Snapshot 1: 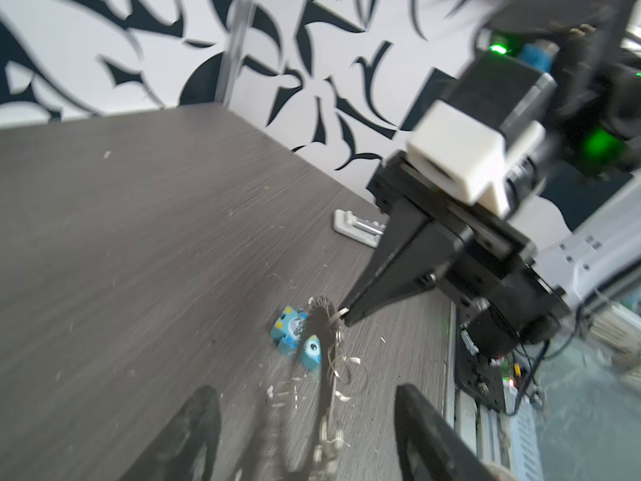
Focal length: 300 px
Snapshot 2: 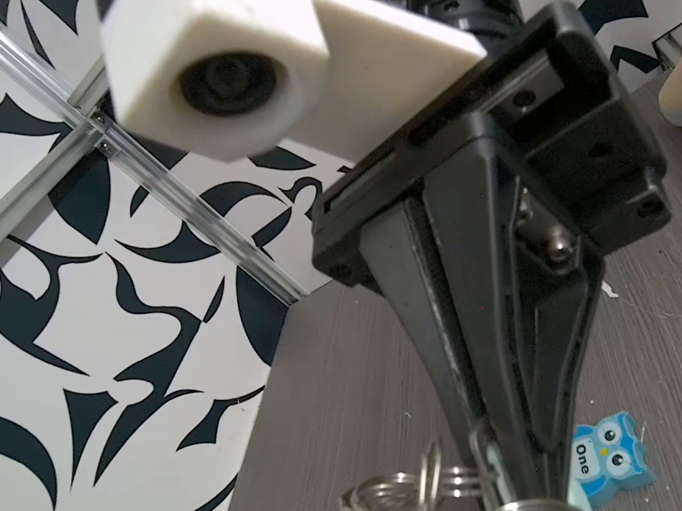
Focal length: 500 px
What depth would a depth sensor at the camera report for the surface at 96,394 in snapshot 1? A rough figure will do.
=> roughly 24 cm
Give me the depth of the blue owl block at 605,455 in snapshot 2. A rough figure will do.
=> roughly 33 cm
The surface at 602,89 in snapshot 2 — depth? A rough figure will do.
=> roughly 12 cm
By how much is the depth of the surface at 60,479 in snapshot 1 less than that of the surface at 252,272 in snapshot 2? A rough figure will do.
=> 77 cm
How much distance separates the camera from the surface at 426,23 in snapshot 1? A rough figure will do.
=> roughly 60 cm
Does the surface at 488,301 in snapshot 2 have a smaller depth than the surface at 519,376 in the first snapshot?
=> yes
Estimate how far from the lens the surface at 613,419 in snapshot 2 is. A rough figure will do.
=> roughly 34 cm
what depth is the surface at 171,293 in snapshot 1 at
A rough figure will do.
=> roughly 33 cm
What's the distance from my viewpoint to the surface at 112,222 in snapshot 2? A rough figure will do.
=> roughly 81 cm
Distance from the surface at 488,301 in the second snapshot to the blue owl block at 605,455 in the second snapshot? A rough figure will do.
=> roughly 30 cm
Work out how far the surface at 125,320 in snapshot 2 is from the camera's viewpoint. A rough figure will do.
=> roughly 76 cm
